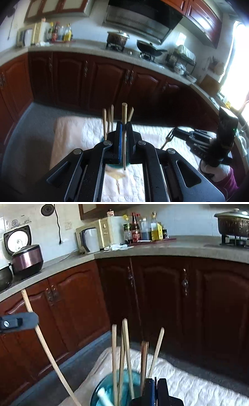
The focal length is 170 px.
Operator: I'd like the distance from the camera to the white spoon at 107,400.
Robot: Its depth is about 25.9 cm.
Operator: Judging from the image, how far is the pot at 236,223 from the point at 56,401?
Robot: 158.4 cm or so.
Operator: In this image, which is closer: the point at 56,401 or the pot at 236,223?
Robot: Should be the pot at 236,223.
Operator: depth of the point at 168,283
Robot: It's about 96.3 cm away.
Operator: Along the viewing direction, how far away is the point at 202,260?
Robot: Approximately 76.0 cm.
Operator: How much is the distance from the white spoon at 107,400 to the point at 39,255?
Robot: Straight line: 118.9 cm.
